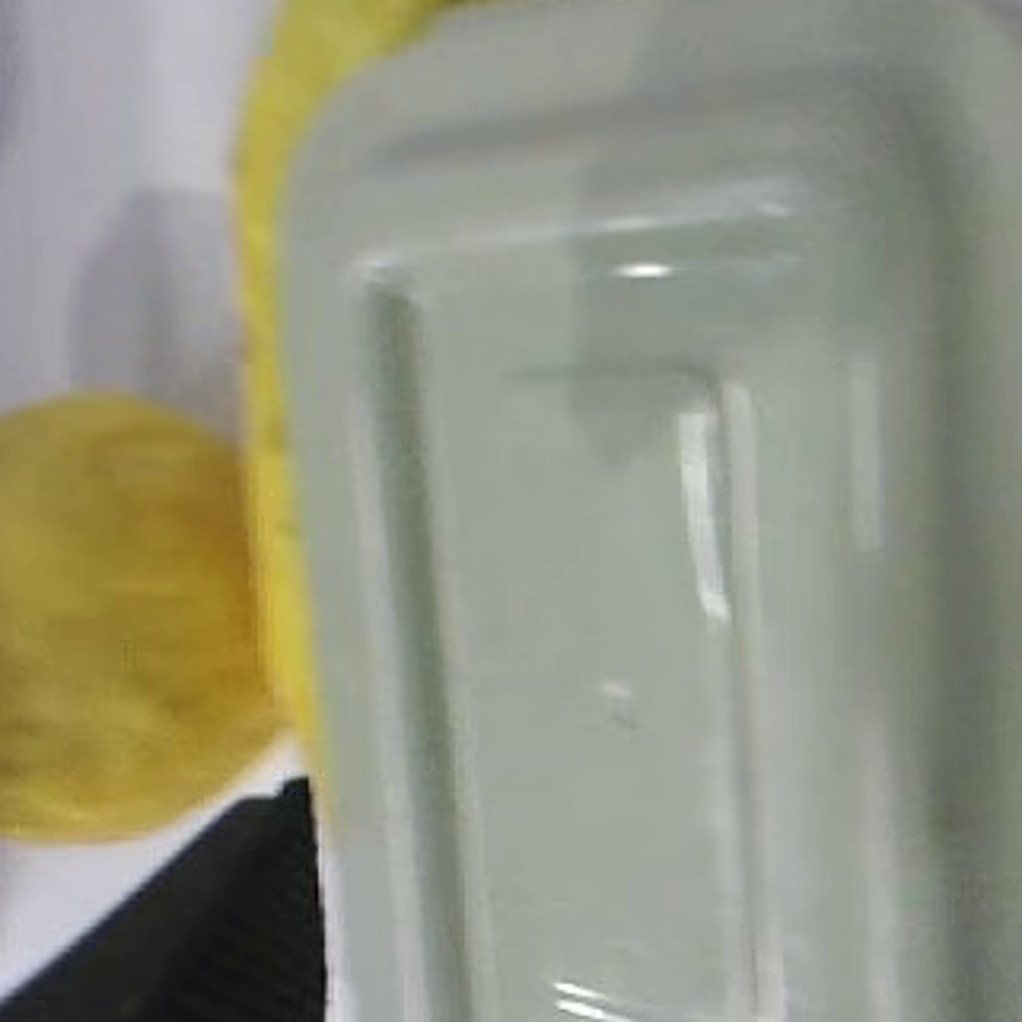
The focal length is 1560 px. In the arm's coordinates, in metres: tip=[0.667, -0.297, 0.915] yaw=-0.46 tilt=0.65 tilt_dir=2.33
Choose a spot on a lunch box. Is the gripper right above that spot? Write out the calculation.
Lunch box: at (730, 682)
Going straight down, the gripper lands at: (900, 748)
Offset right in the image ≈ -0.020 m
Offset up in the image ≈ 0.004 m
Image right, in the arm's axes = (cos(yaw), sin(yaw)) = (cos(-0.46), sin(-0.46)) = (0.896, -0.444)
Image up, in the arm's axes = (-sin(yaw), cos(yaw)) = (0.444, 0.896)
Move = offset right * image right + offset up * image up = -0.020 * (0.896, -0.444) + 0.004 * (0.444, 0.896) = (-0.016, 0.012) m
New position = tip + move = (0.667, -0.297) + (-0.016, 0.012) = (0.651, -0.285) m
Length of the move = sqrt((-0.016)^2 + 0.012^2) = 0.02000 m
Lined up (within 0.02 m)? 0.02000 >= 0.02, so no
